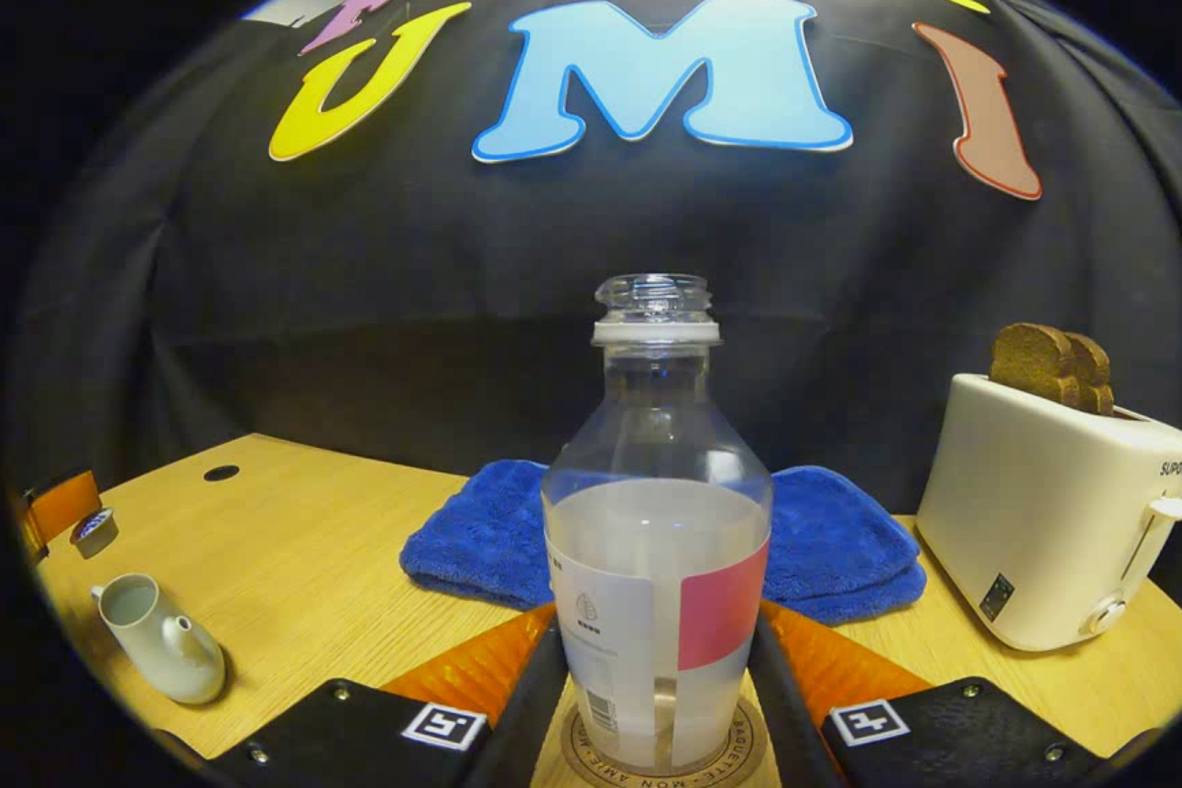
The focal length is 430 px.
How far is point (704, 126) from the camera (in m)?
0.303
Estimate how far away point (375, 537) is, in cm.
29.8
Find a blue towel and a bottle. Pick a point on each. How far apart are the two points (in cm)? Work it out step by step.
Blue towel: at (842, 559), depth ≈ 24.6 cm
Bottle: at (653, 484), depth ≈ 8.8 cm
Gap in the image plane ≈ 14.8 cm
Depth gap = 24.6 - 8.8 = 15.8 cm
Straight-line distance = √(gap in the image plane² + depth gap²) = √(14.8² + 15.8²) = 21.6 cm
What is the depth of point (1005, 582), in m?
0.179
